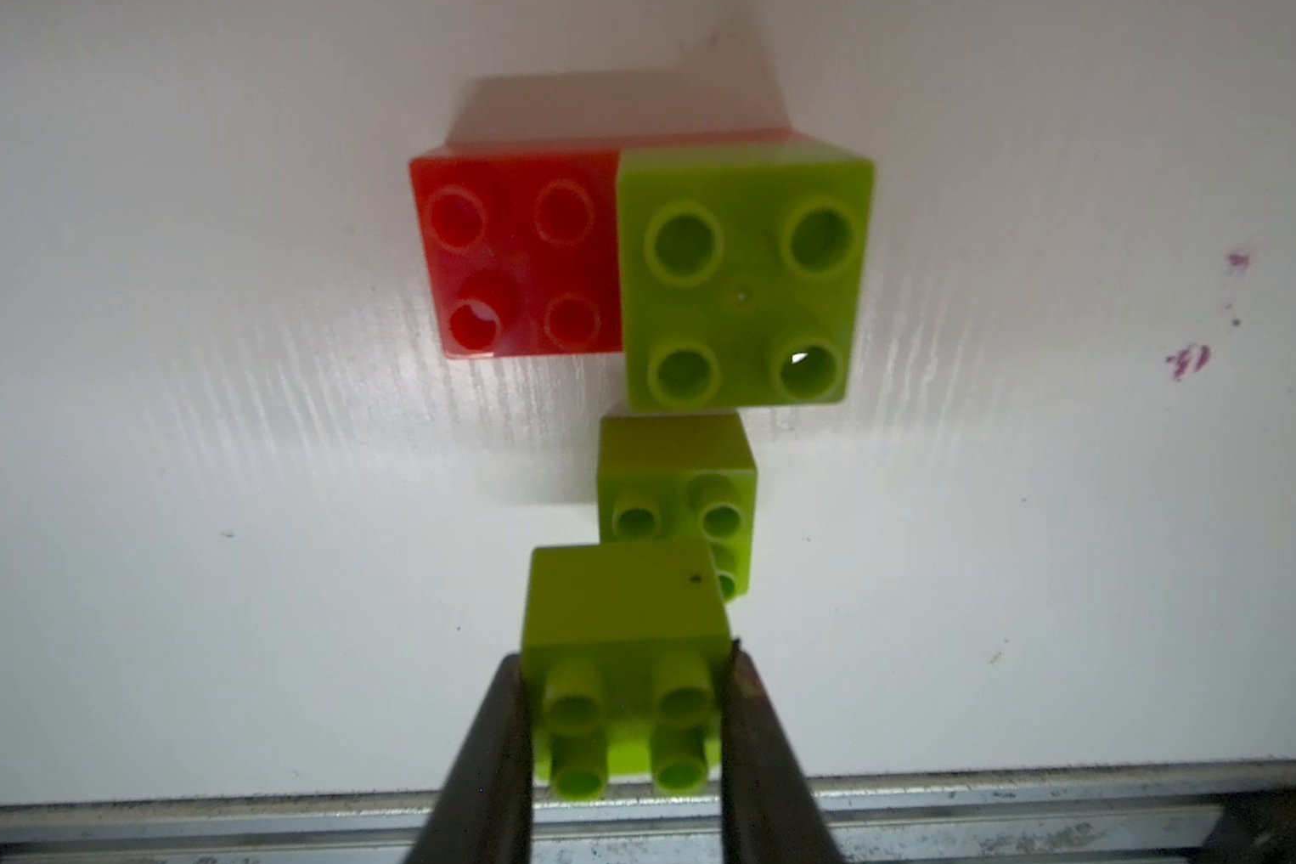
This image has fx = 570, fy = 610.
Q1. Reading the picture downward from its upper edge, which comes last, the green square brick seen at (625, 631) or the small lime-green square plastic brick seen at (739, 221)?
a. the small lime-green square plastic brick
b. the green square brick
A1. b.

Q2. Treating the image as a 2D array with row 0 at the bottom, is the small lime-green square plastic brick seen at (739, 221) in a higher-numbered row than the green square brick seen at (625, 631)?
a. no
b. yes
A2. b.

